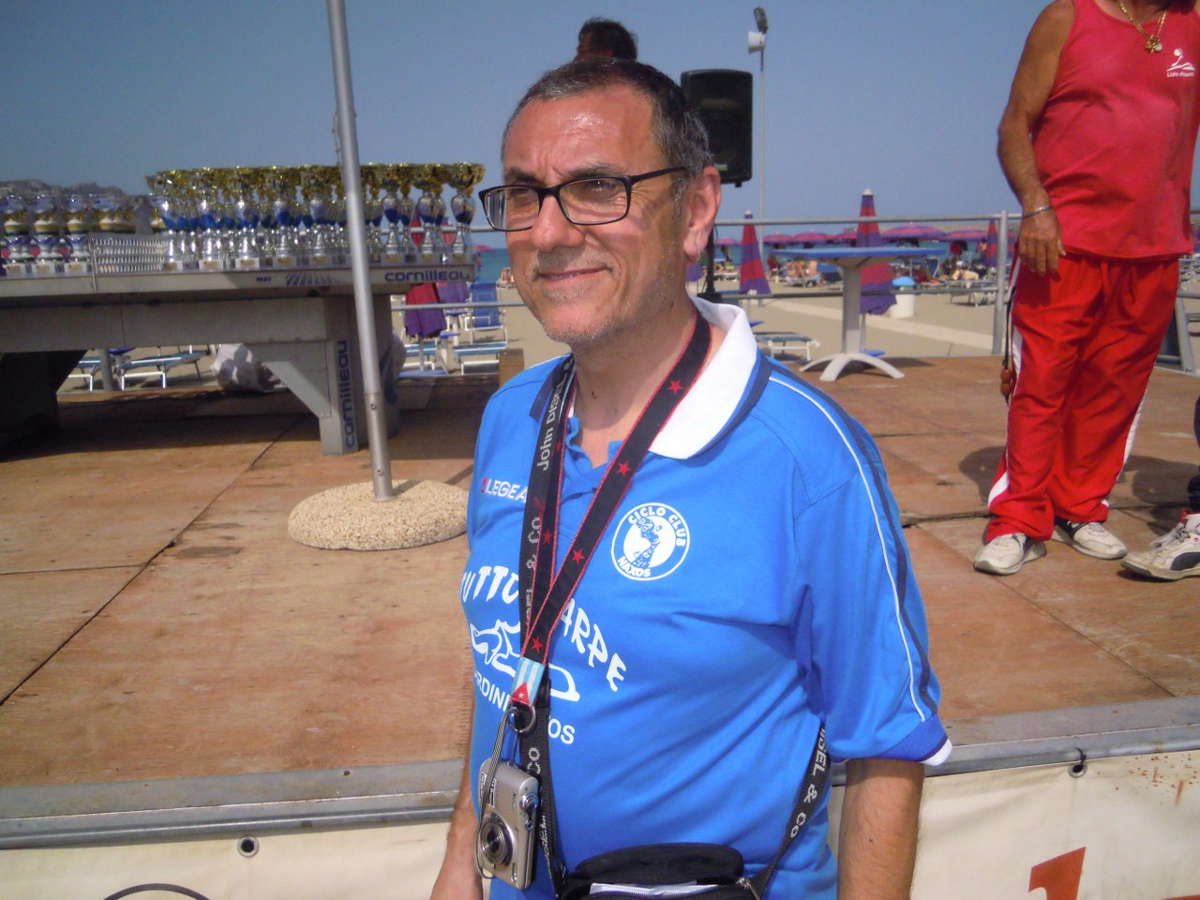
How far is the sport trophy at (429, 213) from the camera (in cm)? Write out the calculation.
Edge pixels: (429, 165), (429, 262)
True span ≈ 38.4 cm
Span in the image = 262 − 165 = 97 px
Focal length ≈ 970 px
Depth = focal length × true span ÷ span in the image = 970 × 38.4 ÷ 97 = 384.0 cm
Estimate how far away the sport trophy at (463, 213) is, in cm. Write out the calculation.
Edge pixels: (471, 163), (455, 252)
True span ≈ 37.6 cm
Span in the image = √((471 − 455)² + (252 − 163)²) = 90 px
Depth = focal length × true span ÷ span in the image = 970 × 37.6 ÷ 90 = 405.2 cm
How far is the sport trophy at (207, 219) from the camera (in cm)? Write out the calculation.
Edge pixels: (206, 168), (214, 270)
True span ≈ 41.3 cm
Span in the image = √((214 − 206)² + (270 − 168)²) = 102 px
Depth = focal length × true span ÷ span in the image = 970 × 41.3 ÷ 102 = 392.8 cm
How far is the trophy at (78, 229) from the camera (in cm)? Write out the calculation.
Edge pixels: (76, 194), (79, 274)
True span ≈ 30.1 cm
Span in the image = √((79 − 76)² + (274 − 194)²) = 80 px
Depth = focal length × true span ÷ span in the image = 970 × 30.1 ÷ 80 = 365.0 cm
